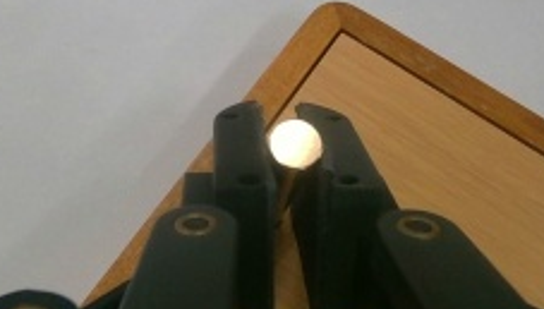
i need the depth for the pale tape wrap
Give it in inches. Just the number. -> Not found
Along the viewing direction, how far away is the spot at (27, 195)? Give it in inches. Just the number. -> 5.0
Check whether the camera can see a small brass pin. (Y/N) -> Y
